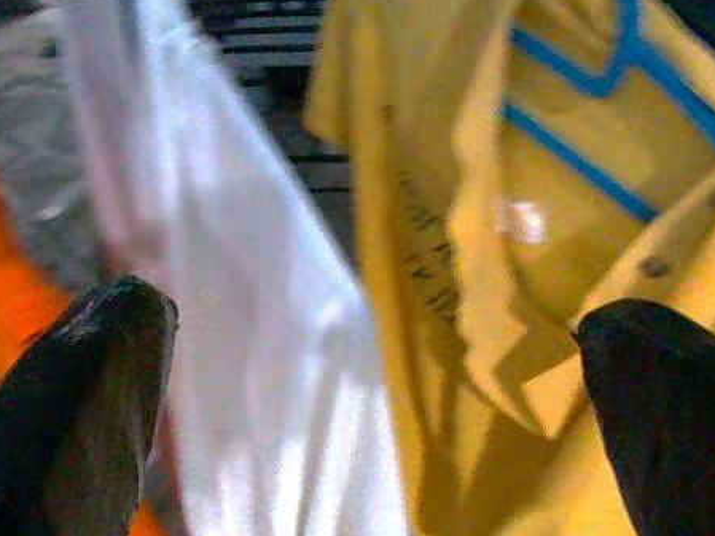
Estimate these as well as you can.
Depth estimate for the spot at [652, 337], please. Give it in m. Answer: 0.086 m
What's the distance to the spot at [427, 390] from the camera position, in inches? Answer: 19.6 in
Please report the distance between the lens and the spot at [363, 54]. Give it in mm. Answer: 428 mm
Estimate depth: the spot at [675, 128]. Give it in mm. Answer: 297 mm
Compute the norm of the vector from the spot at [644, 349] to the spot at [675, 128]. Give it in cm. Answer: 24.6 cm
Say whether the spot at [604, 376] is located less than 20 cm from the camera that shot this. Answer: yes
